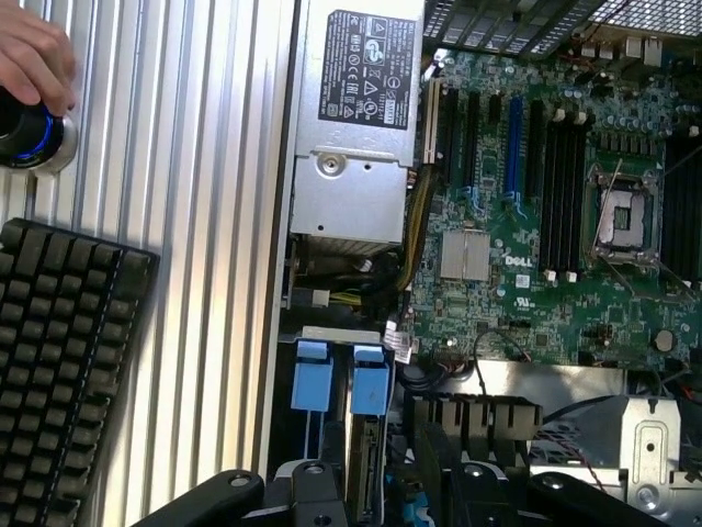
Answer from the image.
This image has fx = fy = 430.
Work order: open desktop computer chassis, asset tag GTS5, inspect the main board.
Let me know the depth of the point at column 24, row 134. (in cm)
33.0
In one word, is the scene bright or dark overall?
Bright
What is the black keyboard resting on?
The keyboard is on a ridged, silver-coloured metal surface.
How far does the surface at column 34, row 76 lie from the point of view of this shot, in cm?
33.2
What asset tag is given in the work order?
GTS5
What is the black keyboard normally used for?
Typing on a computer
